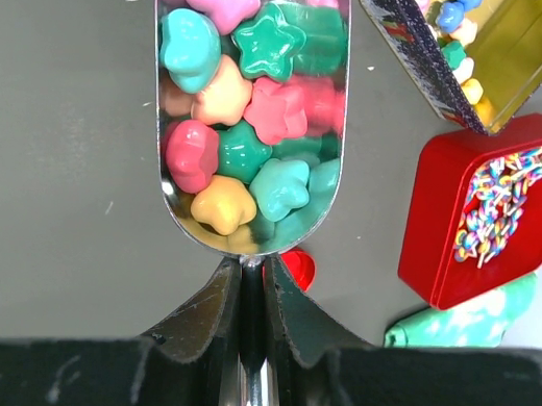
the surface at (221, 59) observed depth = 5 in
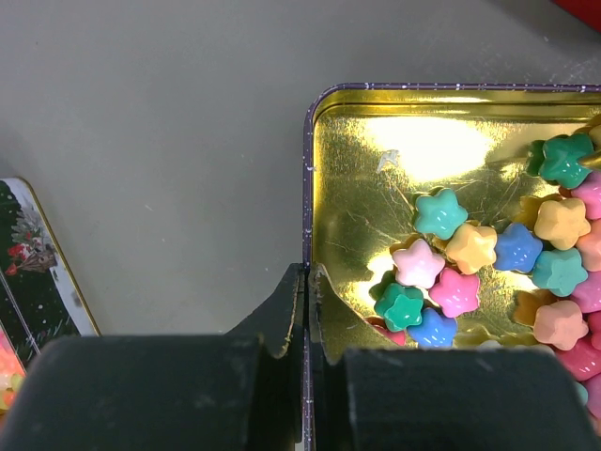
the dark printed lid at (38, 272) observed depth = 10 in
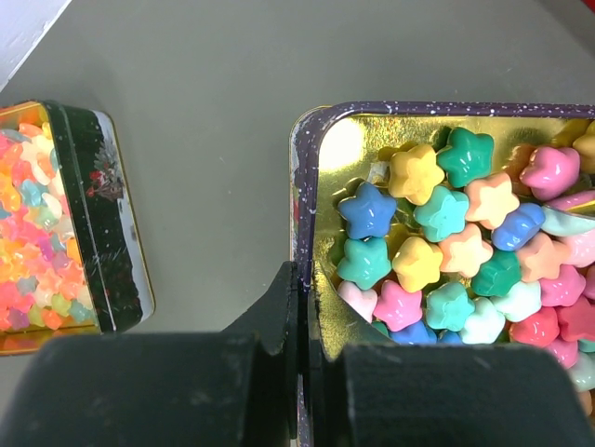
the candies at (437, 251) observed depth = 6 in
